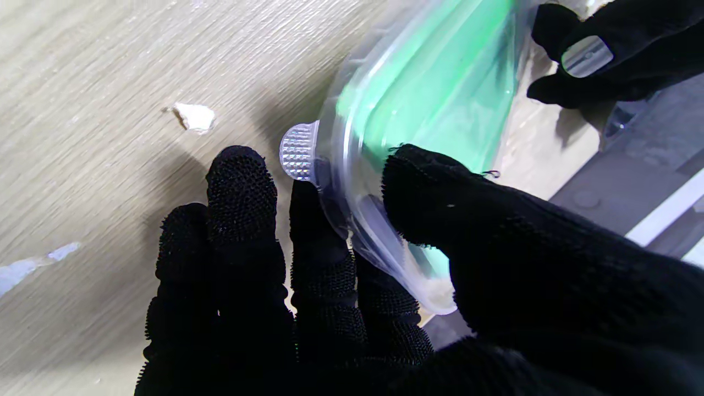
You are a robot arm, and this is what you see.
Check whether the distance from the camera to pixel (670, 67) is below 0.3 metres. Yep.
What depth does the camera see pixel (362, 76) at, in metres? Around 0.111 metres.
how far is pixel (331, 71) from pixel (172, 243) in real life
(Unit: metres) Around 0.085 metres.
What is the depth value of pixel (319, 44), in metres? Around 0.108 metres.
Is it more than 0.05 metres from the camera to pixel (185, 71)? Yep.
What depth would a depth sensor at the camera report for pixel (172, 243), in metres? Around 0.098 metres.
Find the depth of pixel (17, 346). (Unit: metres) Around 0.107 metres.
